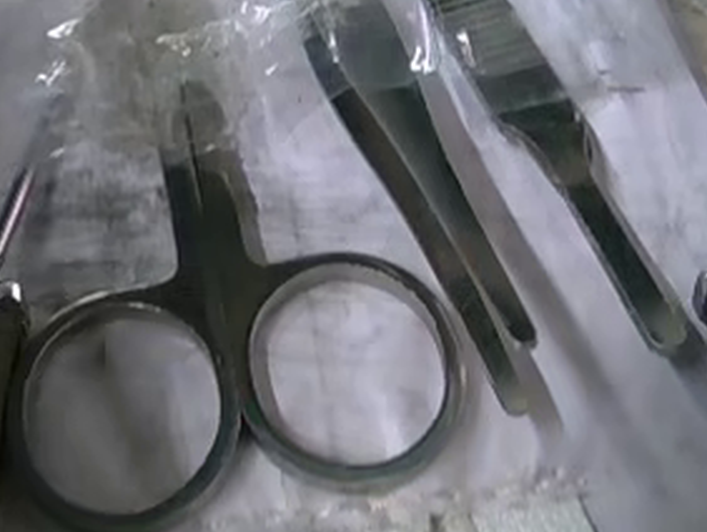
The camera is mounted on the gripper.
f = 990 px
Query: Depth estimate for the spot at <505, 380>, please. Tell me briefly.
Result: Measured from the camera, the spot at <505, 380> is 101 mm away.
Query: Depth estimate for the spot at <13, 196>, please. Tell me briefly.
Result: Measured from the camera, the spot at <13, 196> is 111 mm away.
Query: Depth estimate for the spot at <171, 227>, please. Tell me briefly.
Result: Measured from the camera, the spot at <171, 227> is 110 mm away.
